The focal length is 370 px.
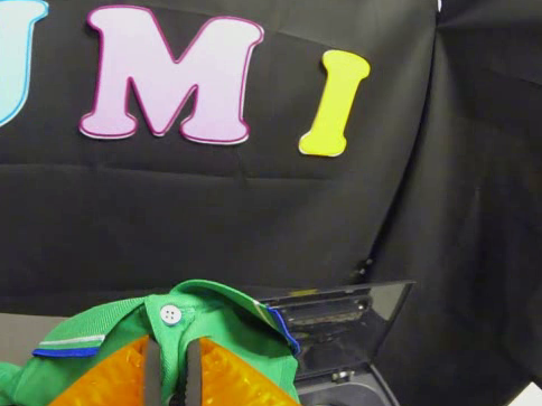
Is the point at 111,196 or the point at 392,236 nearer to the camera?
the point at 111,196

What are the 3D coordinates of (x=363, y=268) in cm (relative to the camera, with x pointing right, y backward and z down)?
(32.0, -119.9, 25.0)

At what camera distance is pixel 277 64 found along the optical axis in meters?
0.761

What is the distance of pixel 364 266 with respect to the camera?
1.196m

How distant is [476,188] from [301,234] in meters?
0.538

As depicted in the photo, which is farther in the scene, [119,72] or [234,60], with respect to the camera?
[234,60]

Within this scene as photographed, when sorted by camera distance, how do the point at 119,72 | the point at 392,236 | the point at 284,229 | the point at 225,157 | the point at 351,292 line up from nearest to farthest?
1. the point at 351,292
2. the point at 119,72
3. the point at 225,157
4. the point at 284,229
5. the point at 392,236

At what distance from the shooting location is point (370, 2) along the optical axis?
31.67 inches

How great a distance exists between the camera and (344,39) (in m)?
0.813

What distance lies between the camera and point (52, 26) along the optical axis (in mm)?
509

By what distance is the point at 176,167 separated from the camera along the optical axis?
2.485ft

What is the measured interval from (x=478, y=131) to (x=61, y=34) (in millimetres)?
1067

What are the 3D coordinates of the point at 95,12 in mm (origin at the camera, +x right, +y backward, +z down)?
(-302, -539, -413)

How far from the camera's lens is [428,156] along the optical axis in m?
1.051

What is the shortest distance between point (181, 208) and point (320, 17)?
2.011ft

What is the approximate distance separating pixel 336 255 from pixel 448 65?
0.752 meters

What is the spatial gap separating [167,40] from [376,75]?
554mm

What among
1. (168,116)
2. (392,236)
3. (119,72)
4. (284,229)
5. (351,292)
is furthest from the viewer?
(392,236)

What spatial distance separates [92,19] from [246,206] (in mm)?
587

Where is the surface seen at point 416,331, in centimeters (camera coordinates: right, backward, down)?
(49.3, -105.8, 46.3)

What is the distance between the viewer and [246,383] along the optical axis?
0.350 feet

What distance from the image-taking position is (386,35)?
2.845 feet
